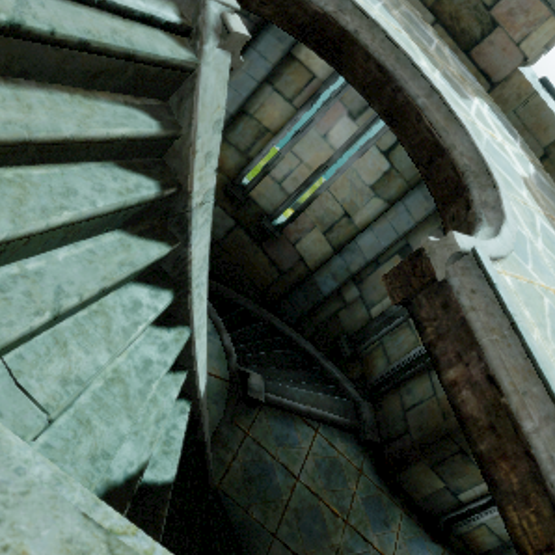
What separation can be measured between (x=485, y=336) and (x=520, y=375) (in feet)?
1.07

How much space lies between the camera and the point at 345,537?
8.02 m

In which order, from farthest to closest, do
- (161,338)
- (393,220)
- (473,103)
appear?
(393,220), (473,103), (161,338)

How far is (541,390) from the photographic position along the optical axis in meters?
3.57

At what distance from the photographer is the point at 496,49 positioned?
834 cm

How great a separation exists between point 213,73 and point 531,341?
2613mm

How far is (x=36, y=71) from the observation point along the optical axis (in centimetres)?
296

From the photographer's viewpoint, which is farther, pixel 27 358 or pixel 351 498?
pixel 351 498

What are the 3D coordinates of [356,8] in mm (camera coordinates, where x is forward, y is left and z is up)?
(6116, -844, 2788)

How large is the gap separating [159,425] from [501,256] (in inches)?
110

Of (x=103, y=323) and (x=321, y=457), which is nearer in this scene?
(x=103, y=323)

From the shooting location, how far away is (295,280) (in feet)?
36.7

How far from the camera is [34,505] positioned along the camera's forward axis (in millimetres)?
1276

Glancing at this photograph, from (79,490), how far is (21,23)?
215cm

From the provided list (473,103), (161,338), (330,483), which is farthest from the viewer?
(330,483)

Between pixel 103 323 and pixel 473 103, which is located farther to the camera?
pixel 473 103

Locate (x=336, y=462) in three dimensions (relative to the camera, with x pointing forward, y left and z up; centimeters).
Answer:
(873, -90, -272)

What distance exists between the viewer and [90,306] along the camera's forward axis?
11.4ft

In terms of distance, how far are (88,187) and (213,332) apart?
563cm

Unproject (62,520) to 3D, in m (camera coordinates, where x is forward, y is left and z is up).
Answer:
(1.29, 0.44, -0.51)

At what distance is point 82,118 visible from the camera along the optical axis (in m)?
3.07

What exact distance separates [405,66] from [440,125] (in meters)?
0.77

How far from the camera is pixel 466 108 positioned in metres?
6.96
